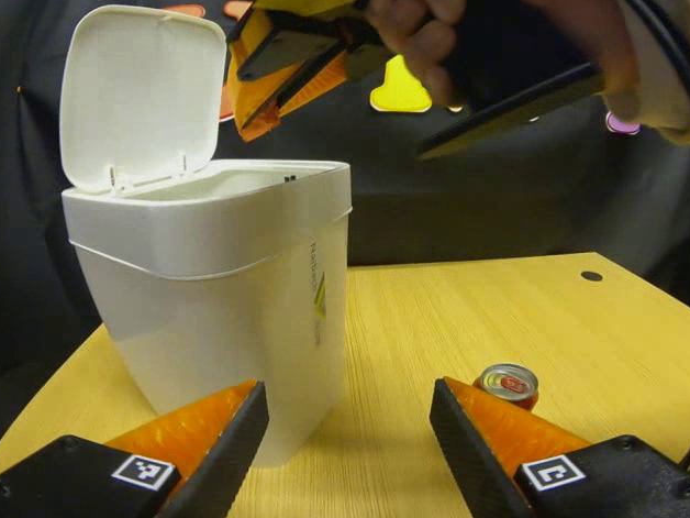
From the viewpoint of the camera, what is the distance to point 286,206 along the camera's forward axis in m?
0.188

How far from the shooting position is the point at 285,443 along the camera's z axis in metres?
0.256

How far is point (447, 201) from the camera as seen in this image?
23.55 inches

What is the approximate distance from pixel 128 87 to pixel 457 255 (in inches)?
25.10

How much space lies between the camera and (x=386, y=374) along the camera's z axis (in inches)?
15.37

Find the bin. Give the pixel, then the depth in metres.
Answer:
(220, 282), 0.169 metres

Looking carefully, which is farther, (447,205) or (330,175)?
(447,205)

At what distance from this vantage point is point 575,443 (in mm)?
79

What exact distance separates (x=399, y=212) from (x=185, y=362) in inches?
18.85

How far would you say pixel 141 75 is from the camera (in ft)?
0.749

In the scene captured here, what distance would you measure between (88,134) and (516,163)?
0.642 meters

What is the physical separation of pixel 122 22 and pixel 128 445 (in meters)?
0.320

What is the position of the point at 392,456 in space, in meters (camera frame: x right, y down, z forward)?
(0.042, 0.209, 0.277)

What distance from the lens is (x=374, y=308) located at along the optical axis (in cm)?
53.2

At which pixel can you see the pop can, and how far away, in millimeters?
[509, 383], 238 millimeters

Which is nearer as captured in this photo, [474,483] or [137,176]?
[474,483]

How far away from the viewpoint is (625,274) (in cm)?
61.6

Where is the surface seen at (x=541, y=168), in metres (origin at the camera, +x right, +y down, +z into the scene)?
(0.376, -0.194, 0.580)
